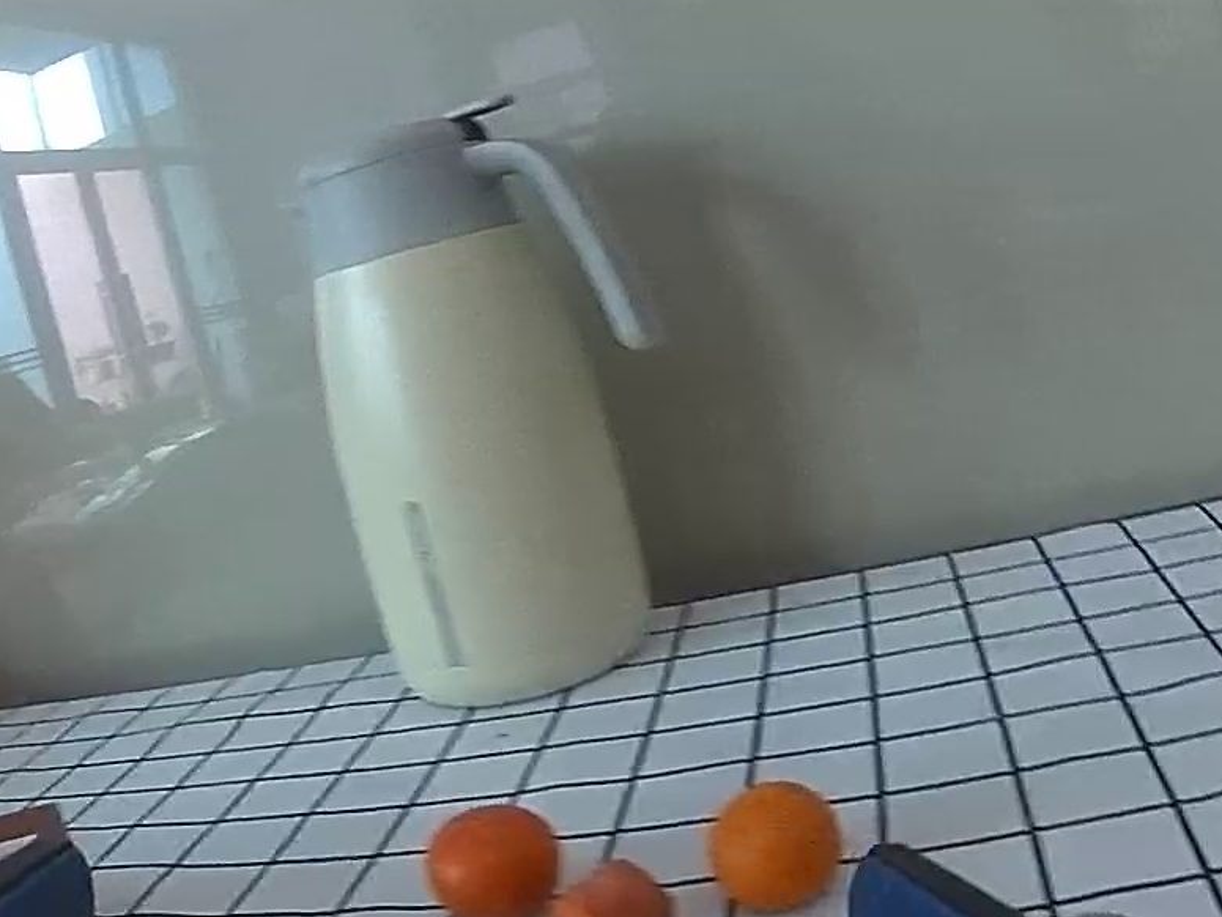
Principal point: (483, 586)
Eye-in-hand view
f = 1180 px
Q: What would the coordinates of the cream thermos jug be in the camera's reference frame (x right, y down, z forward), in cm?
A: (-0.6, -7.8, 51.9)
